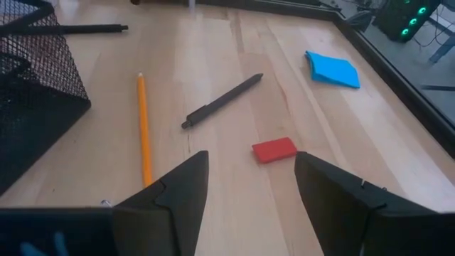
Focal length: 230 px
Operator: How wide does the red eraser located at (272, 150) measure?
Robot: about 2.0 centimetres
Operator: Tell me the distance from the viewpoint to the red eraser located at (272, 150).
Robot: about 23.2 centimetres
Operator: Which lies at a shorter distance from the camera: the black pen located at (207, 109) or the pencil located at (146, 150)?
Robot: the pencil
